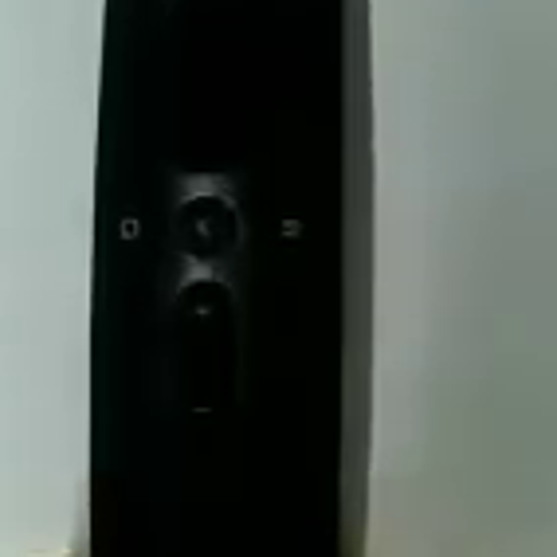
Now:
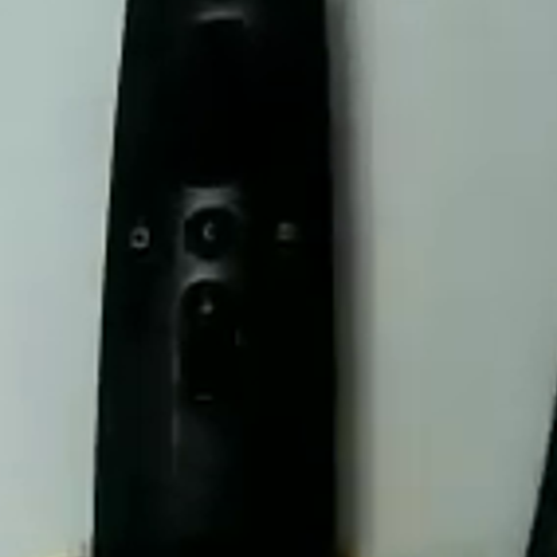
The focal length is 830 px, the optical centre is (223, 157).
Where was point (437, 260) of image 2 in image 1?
out of view
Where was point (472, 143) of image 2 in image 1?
out of view
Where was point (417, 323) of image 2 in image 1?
out of view
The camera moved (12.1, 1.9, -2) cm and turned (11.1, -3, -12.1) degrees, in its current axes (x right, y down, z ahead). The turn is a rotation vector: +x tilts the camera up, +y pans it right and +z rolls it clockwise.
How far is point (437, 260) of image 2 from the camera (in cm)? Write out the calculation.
Same point in image 1: out of view, so can't triangulate
Depth by eye ≈ 14.4 cm
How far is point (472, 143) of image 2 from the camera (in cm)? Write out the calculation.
Same point in image 1: out of view, so can't triangulate
Depth by eye ≈ 15.2 cm
